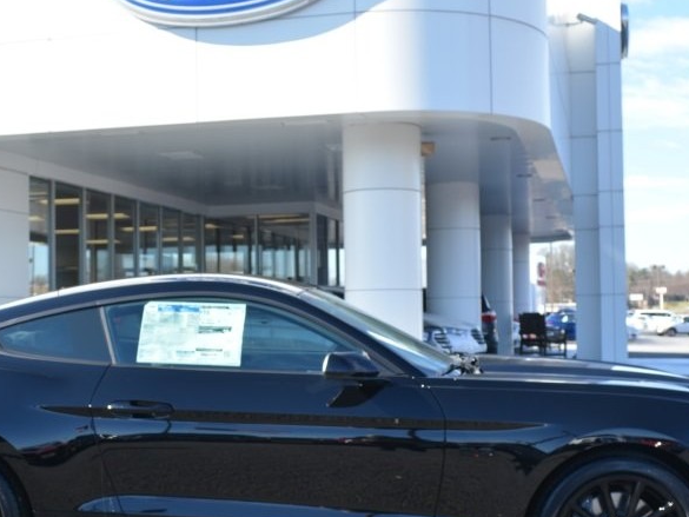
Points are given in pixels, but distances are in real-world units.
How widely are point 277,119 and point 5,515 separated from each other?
8725 mm

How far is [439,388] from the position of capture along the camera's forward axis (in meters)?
4.64

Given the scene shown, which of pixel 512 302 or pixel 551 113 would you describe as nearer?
pixel 551 113

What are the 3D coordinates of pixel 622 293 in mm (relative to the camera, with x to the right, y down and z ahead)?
(5739, 736, 22376)

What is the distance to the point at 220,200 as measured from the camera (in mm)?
23367

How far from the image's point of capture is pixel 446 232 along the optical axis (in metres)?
21.2

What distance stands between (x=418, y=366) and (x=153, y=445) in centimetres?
122

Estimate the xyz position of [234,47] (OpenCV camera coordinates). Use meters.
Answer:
(-1.30, -2.50, 12.69)

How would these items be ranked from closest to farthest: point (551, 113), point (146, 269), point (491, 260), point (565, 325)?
point (551, 113) → point (146, 269) → point (491, 260) → point (565, 325)

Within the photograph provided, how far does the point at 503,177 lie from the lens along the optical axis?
66.0 feet

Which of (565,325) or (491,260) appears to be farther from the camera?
(565,325)

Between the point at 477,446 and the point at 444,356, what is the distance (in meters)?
0.81

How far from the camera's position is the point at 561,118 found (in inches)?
747

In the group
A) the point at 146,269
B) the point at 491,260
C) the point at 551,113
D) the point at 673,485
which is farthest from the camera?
the point at 491,260

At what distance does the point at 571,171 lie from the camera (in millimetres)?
23162

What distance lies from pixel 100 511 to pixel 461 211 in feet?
55.5

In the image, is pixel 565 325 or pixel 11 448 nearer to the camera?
pixel 11 448

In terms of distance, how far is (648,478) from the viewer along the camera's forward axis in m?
4.48

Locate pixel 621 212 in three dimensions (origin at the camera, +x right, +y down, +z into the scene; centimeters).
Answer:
(576, -95, 2259)

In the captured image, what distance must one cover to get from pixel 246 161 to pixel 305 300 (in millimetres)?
12460

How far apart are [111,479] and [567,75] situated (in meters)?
20.0

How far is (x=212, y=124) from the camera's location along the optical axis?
13.1 meters

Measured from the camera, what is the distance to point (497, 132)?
1448 centimetres
